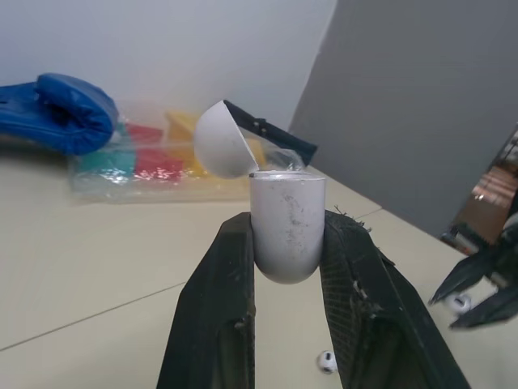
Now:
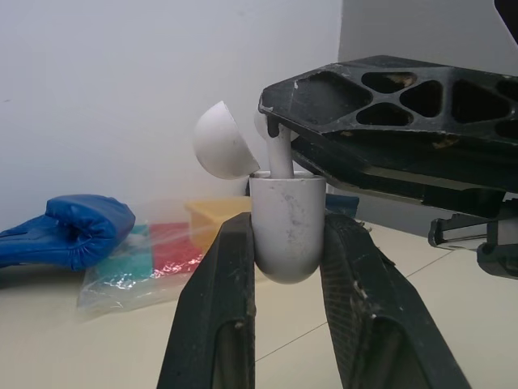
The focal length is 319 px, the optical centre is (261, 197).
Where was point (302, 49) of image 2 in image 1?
out of view
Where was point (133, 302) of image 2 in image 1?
[123, 198]
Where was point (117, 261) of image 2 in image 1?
[107, 155]
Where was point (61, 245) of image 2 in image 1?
[55, 127]
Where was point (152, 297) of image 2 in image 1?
[141, 196]
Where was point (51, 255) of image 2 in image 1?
[43, 135]
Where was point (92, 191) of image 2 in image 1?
[76, 74]
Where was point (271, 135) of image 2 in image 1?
moved
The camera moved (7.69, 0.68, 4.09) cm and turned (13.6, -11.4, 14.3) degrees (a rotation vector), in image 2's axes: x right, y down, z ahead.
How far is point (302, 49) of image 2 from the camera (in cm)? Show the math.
In image 1: out of view, so can't triangulate
Depth: about 83.1 cm
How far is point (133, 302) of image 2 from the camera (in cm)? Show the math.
In image 1: (123, 198)
Lens distortion: small
With the camera's turn undone = (123, 198) rotated by (-13.6, 11.4, -14.3) degrees = (203, 298)
Parallax in x = 203 - 133 = 70 px
Pixels from centre = 203 - 261 = -58 px
Depth = (focal length * move right - pixels from centre * move ahead) / parallax = (319 * 7.69 - (-58) * 4.09) / 70 = (2453.11 - (-237.22)) / 70 = 2690.33 / 70 = 38.4 cm
